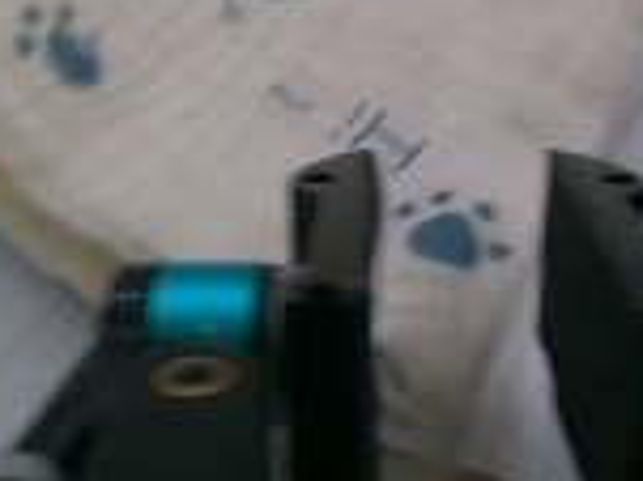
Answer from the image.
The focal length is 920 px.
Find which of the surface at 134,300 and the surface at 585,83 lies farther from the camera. surface at 585,83
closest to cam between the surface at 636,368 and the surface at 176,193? surface at 636,368
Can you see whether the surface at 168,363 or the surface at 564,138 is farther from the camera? surface at 564,138
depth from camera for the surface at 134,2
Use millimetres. 154
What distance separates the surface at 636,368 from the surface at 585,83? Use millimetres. 96
